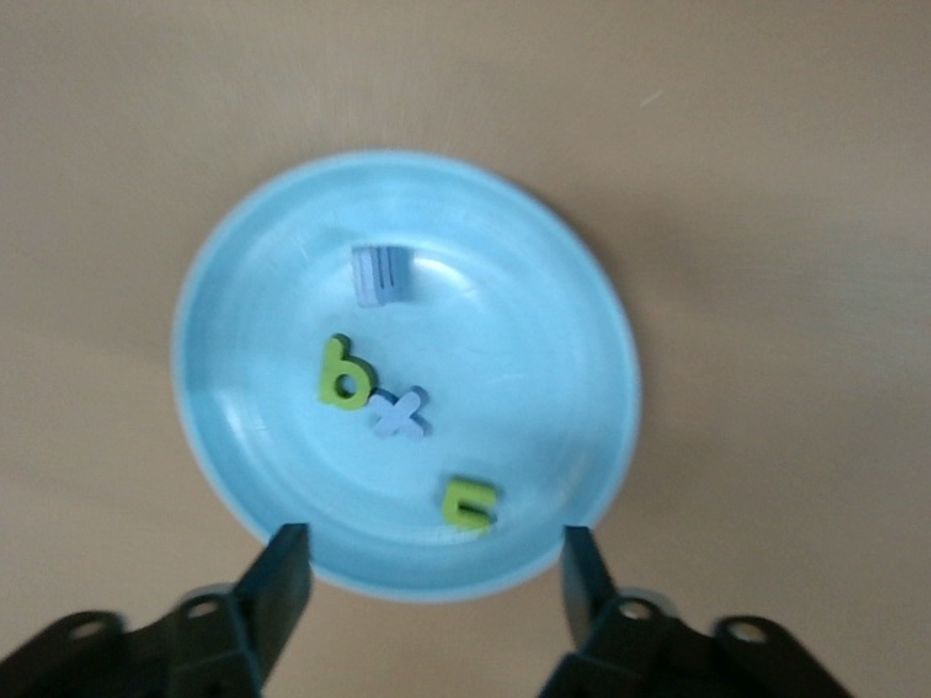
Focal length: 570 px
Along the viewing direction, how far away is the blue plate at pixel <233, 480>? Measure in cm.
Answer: 26.2 cm
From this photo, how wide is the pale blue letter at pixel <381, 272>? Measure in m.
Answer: 0.022 m
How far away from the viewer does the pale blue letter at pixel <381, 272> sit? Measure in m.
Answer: 0.235 m
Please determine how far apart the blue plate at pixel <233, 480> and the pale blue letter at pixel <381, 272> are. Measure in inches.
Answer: 4.8 in
